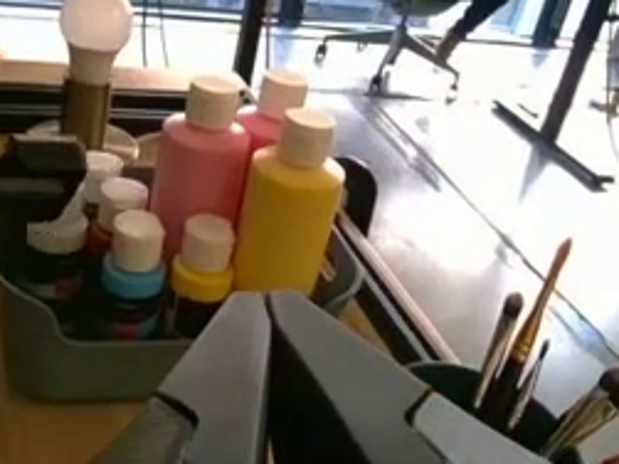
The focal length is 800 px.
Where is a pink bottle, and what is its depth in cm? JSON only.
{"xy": [203, 144], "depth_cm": 42.9}
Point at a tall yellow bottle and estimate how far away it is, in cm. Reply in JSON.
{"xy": [297, 178], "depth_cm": 40.9}
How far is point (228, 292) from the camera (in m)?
0.44
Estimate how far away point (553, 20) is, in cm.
416.7
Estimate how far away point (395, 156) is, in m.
2.94
